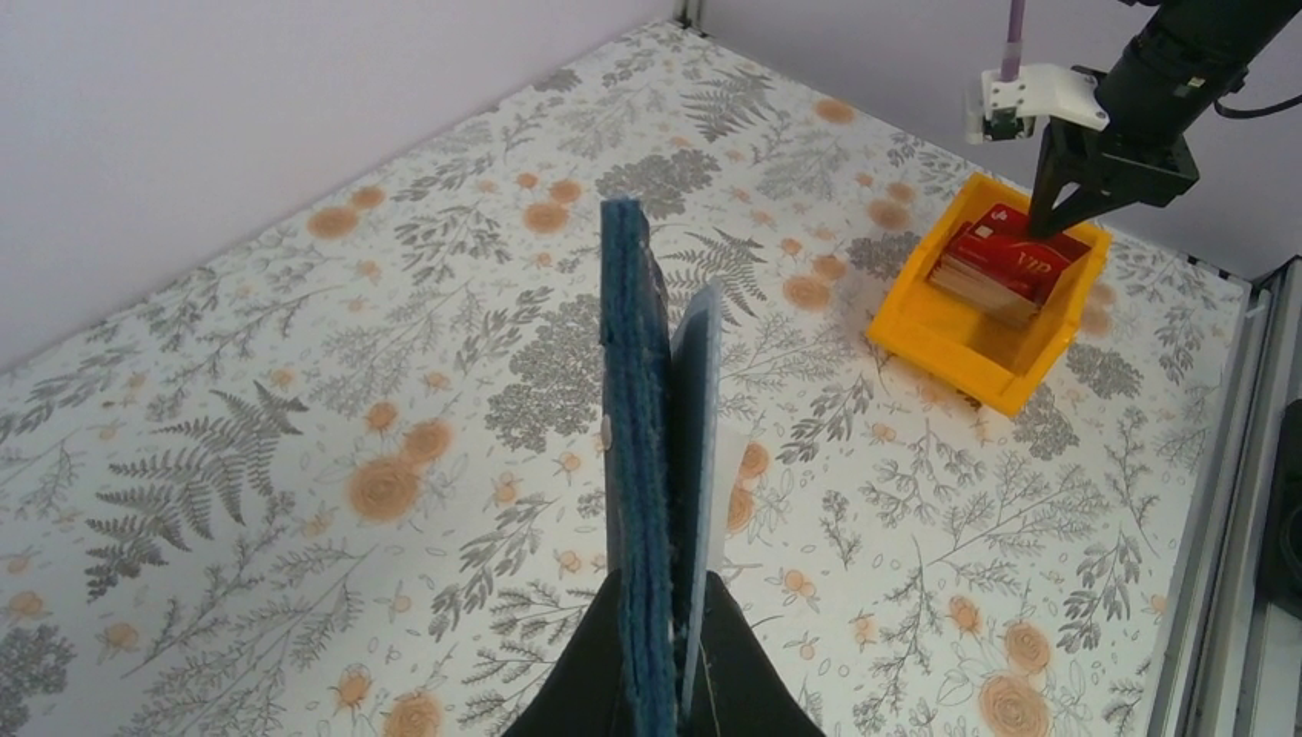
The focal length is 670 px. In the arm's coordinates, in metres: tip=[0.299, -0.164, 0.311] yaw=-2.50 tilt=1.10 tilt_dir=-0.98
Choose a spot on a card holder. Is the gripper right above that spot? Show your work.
Card holder: pixel (637, 461)
Where the gripper would land: (666, 607)
Offset right in the picture ≈ -0.006 m
Offset up in the picture ≈ -0.001 m
Picture right, in the arm's axes = (cos(yaw), sin(yaw)) = (cos(-2.50), sin(-2.50)) = (-0.801, -0.598)
Picture up, in the arm's axes = (-sin(yaw), cos(yaw)) = (0.598, -0.801)
Move = offset right * picture right + offset up * picture up = -0.006 * (-0.801, -0.598) + (-0.001) * (0.598, -0.801) = (0.004, 0.004) m
Goal = tip + move = (0.299, -0.164) + (0.004, 0.004) = (0.303, -0.160) m
Length of the move = sqrt(0.004^2 + 0.004^2) = 0.006 m
Lined up (within 0.02 m)? 0.006 < 0.02, so yes
